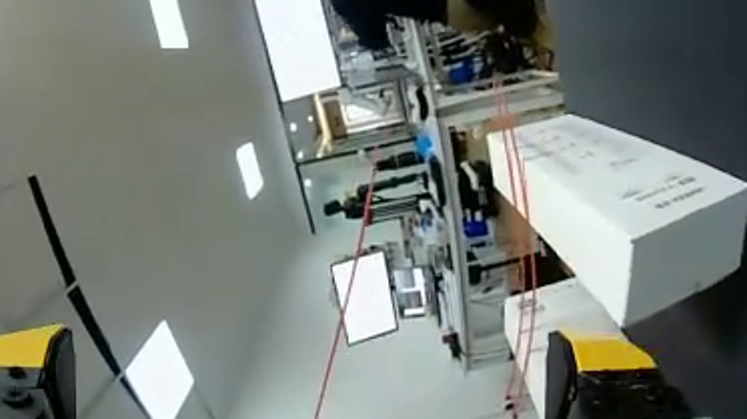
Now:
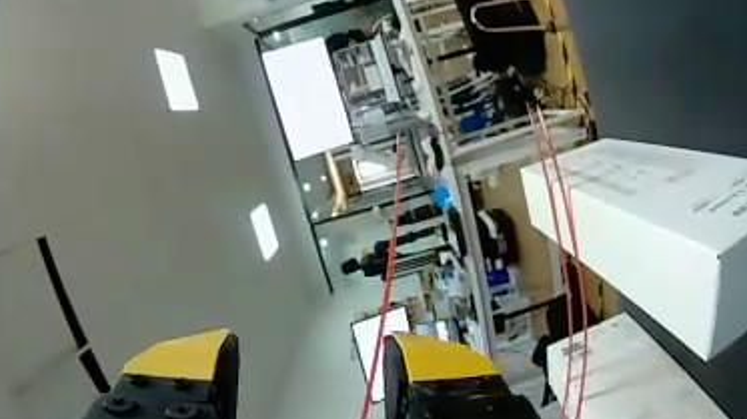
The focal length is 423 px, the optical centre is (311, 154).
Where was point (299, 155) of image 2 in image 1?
[287, 96]
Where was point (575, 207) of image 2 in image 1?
[528, 177]
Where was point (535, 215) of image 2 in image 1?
[497, 178]
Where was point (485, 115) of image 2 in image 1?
[473, 68]
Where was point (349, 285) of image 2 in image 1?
[331, 227]
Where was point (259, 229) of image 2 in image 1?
[244, 168]
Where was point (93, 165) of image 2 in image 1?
[83, 103]
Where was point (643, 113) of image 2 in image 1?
[604, 98]
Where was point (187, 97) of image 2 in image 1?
[178, 35]
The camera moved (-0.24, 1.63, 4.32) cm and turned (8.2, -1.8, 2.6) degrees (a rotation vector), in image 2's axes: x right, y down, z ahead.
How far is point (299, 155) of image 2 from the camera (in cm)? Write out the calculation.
Same point in image 1: (287, 96)
Lens distortion: small
With the camera's turn undone = (287, 96) rotated by (-8.2, 1.8, -2.6) degrees = (299, 158)
Shift in y = 158 - 155 = 3 px, too small to triangulate
Depth by eye ~ 228.1 cm
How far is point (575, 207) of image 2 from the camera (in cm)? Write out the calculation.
Same point in image 1: (528, 177)
Lens distortion: too large to triangulate
Depth by eye ~ 26.8 cm
